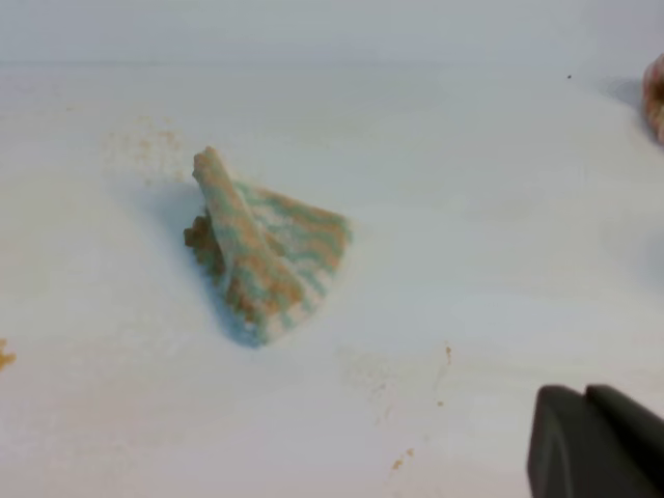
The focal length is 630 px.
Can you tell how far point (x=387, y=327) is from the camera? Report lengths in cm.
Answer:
32.3 centimeters
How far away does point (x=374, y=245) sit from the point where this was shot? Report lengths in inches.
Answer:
14.5 inches
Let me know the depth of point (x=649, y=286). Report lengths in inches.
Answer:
14.0 inches
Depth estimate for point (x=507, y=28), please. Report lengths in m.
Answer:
0.523 meters
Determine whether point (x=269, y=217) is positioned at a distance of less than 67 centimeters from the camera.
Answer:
yes
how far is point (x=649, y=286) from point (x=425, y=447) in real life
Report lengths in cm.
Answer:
17.4 centimeters
